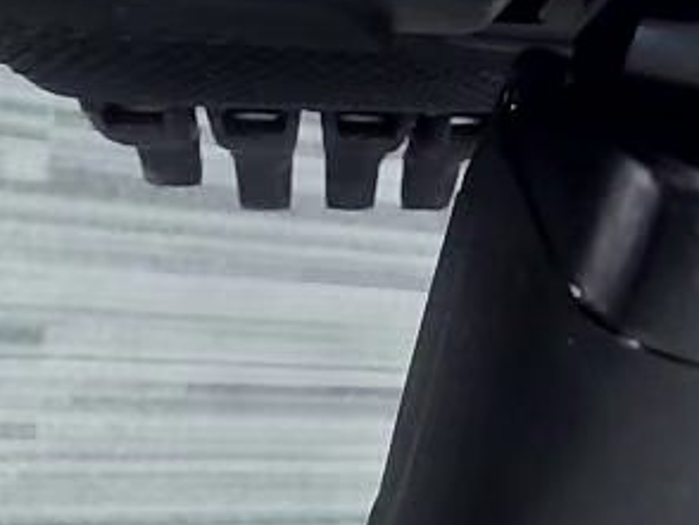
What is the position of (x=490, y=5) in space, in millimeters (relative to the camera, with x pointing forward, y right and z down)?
(54, 10, -19)

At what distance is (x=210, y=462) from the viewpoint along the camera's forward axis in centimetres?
56.3

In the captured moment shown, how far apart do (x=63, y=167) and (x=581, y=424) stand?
0.61 meters

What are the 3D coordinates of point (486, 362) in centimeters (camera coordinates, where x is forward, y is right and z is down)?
(4.9, 0.9, 0.7)

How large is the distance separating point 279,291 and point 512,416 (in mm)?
565

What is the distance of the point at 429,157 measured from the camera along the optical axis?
11.8cm

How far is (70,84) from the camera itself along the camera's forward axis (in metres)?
0.08

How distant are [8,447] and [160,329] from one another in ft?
0.47

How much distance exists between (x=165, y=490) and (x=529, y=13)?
1.832 ft

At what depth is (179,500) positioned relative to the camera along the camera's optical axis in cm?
55.1

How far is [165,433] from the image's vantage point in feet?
1.84

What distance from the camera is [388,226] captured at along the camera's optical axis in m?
0.64

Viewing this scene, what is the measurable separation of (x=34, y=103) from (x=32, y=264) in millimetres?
137

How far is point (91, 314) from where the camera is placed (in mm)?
572

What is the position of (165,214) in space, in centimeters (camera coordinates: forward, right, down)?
(60.3, -15.6, -3.9)

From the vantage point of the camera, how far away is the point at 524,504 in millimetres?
47

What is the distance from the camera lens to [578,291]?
0.143 feet

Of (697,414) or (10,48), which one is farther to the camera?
(10,48)

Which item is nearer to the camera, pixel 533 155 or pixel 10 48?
pixel 533 155

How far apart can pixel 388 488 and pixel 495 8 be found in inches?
1.62
